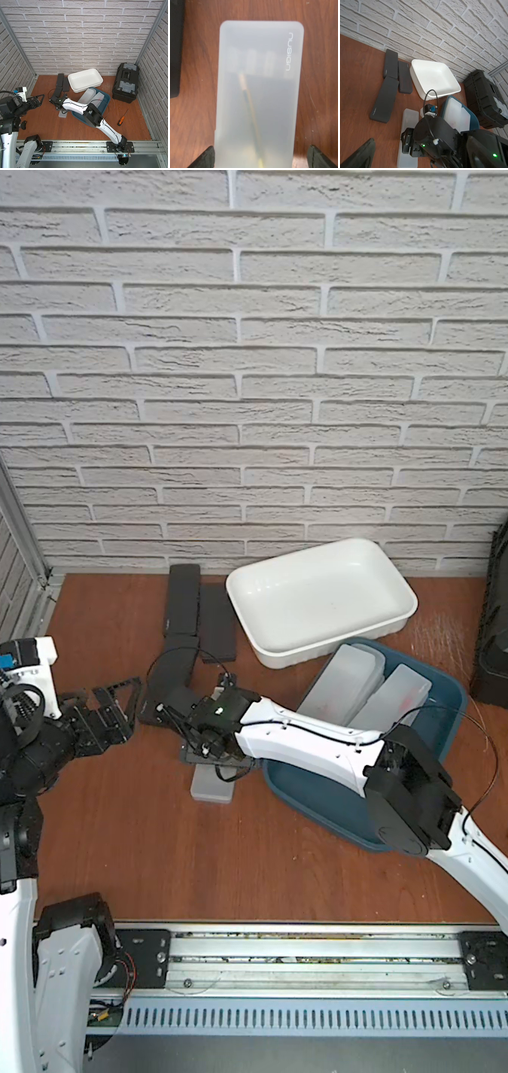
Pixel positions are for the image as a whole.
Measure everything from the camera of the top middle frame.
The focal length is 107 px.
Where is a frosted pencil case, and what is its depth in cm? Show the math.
Location: (258, 96)
Edges: (216, 102), (297, 107)
Apparent size = √((297 - 216)² + (107 - 102)²) = 81 px
Actual size ≈ 8.4 cm
Distance from the camera = focal length · actual size / apparent size = 107 · 8.4 / 81 = 11.1 cm
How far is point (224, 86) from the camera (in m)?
0.112
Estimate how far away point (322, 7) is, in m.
0.106
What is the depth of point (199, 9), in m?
0.118
